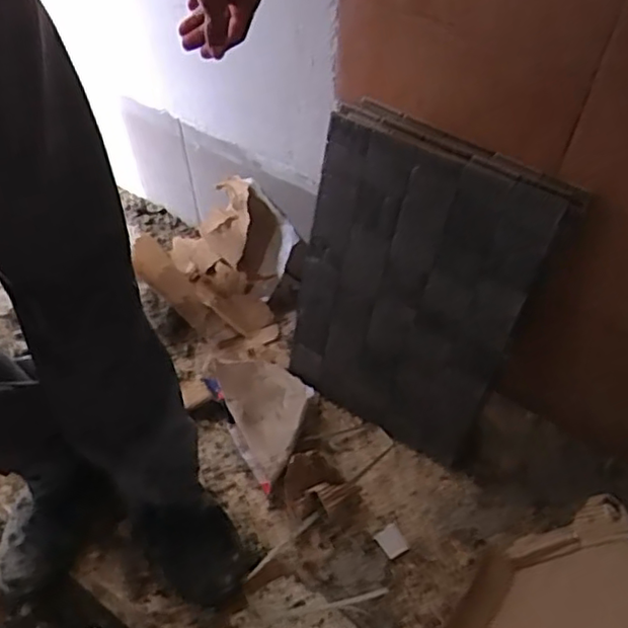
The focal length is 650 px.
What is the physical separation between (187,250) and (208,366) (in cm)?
22.0

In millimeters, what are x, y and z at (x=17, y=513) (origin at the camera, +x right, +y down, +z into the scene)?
(-404, 271, 881)

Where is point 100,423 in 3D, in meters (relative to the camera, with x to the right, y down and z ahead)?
(-0.266, 0.137, 0.806)

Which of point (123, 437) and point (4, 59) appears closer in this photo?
point (4, 59)

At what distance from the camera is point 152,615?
83.6 centimetres

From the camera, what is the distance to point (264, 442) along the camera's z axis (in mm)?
961

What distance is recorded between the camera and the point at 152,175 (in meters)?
1.178

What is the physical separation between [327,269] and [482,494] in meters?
0.403

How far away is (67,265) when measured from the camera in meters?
0.650

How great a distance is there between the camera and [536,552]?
0.854 metres

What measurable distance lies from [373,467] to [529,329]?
327mm

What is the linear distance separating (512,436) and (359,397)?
253 millimetres

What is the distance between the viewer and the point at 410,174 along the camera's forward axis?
778 mm

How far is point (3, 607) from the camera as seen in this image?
2.779ft

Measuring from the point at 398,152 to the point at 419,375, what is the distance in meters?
0.312

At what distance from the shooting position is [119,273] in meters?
0.706

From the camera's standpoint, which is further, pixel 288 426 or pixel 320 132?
pixel 288 426

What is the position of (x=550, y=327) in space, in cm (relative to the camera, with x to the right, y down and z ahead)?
(36.0, 2.1, 98.5)

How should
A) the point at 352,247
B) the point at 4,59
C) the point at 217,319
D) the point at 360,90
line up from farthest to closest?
the point at 217,319, the point at 352,247, the point at 360,90, the point at 4,59

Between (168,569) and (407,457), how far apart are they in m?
0.386

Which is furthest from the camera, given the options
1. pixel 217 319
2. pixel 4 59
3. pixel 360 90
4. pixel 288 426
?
pixel 217 319

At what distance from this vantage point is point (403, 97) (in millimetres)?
757

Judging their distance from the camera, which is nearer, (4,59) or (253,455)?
(4,59)
